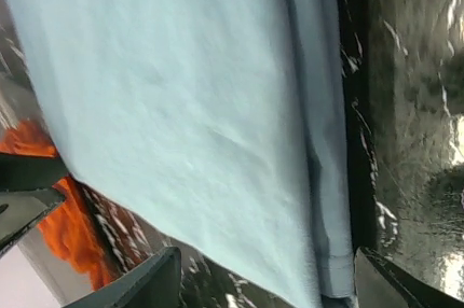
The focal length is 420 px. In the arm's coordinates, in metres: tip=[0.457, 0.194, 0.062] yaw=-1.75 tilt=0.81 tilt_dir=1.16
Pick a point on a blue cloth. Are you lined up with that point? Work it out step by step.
Blue cloth: pixel (182, 53)
Going straight down, the gripper lands at: (321, 213)
Offset right in the image ≈ -0.068 m
Offset up in the image ≈ 0.048 m
Image right, in the arm's axes = (cos(yaw), sin(yaw)) = (cos(-1.75), sin(-1.75)) = (-0.178, -0.984)
Image up, in the arm's axes = (-sin(yaw), cos(yaw)) = (0.984, -0.178)
Move = offset right × image right + offset up × image up = -0.068 × (-0.178, -0.984) + 0.048 × (0.984, -0.178) = (0.059, 0.058) m
Goal = tip + move = (0.457, 0.194) + (0.059, 0.058) = (0.516, 0.252) m
Distance to move = √(0.059² + 0.058²) = 0.083 m
Lined up (within 0.02 m)? 0.083 ≥ 0.02, so no
